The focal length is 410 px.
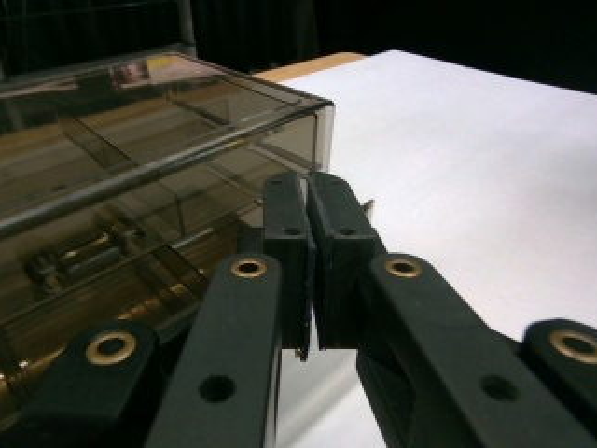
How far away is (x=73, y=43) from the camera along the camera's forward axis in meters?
1.73

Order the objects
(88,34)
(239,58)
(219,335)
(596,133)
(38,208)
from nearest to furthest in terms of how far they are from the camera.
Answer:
1. (219,335)
2. (38,208)
3. (596,133)
4. (88,34)
5. (239,58)

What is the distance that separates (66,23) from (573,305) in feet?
6.76

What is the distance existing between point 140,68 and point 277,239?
0.661ft

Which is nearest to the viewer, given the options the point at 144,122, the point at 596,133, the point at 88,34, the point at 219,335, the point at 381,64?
the point at 219,335

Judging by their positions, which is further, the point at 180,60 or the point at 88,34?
the point at 88,34

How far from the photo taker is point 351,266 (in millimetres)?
84

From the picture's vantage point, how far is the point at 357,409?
175 millimetres

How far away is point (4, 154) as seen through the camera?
186 mm

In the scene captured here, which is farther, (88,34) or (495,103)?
(88,34)

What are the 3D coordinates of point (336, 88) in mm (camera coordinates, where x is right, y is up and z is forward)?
(49, 178, 536)

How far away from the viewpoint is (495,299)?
23.2cm

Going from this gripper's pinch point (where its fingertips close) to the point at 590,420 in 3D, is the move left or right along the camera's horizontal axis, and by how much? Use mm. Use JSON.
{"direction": "right", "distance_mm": 33}

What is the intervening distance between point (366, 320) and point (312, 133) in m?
0.12

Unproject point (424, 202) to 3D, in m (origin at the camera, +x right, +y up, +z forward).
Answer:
(0.095, 0.016, 0.312)

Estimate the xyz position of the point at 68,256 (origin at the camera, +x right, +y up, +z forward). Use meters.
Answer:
(-0.069, -0.010, 0.117)

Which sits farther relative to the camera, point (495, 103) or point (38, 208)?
point (495, 103)

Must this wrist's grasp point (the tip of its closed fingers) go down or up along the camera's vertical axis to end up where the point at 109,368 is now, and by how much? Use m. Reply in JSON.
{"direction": "down", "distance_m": 0.019}

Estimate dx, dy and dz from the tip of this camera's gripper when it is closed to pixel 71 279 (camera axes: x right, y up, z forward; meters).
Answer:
(-0.070, -0.014, 0.003)

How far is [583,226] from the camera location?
29.3 cm

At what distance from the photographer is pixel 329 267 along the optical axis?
8.4cm

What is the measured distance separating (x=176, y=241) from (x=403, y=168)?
0.25 metres

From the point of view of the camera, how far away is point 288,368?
19.0 centimetres

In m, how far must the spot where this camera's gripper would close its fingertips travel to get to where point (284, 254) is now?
0.03

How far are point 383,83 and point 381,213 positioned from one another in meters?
0.33

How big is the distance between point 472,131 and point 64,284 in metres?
0.41

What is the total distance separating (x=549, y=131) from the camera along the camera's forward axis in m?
0.43
